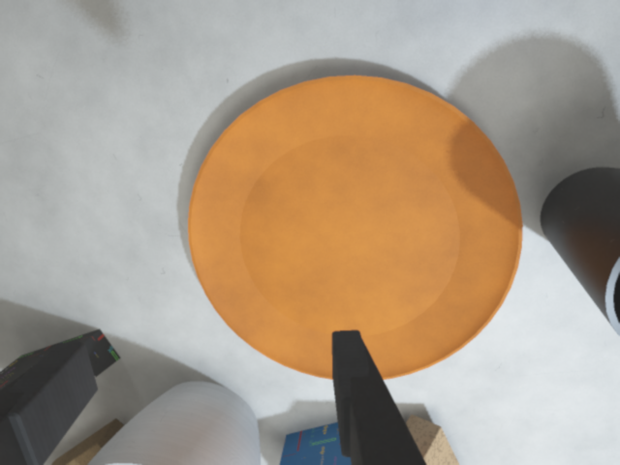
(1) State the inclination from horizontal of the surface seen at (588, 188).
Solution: 82°
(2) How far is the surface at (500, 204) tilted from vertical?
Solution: 68°
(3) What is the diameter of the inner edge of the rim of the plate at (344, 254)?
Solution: 232mm
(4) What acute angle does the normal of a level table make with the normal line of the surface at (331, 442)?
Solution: 90°
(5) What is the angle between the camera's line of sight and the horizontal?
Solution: 67°
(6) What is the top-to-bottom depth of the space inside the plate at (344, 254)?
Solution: 13mm
